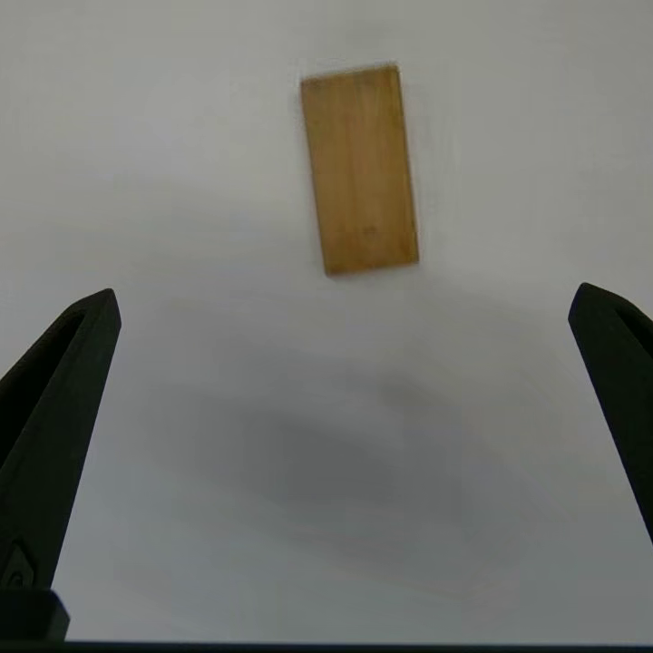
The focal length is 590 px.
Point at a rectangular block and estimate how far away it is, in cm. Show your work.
Location: (354, 110)
Edge pixels: (348, 73), (374, 268)
Size in the image = √((374 - 348)² + (268 - 73)²) = 197 px
Actual size ≈ 6.7 cm
Depth = focal length × actual size / size in the image = 590 × 6.7 / 197 = 20.1 cm
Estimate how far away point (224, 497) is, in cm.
24.2
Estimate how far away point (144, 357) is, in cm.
23.3
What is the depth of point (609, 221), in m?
0.224
